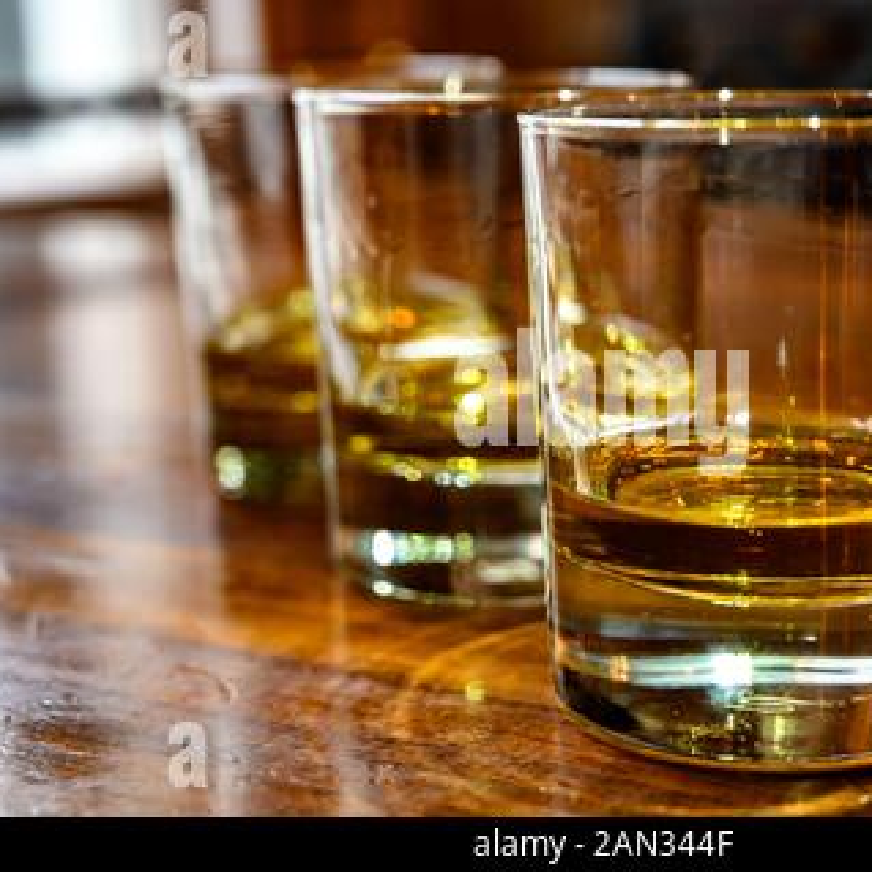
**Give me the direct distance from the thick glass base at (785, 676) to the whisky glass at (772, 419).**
Roughly 41mm

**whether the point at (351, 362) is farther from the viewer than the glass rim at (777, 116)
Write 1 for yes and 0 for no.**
1

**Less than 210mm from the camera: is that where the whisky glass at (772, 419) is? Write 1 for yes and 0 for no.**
0

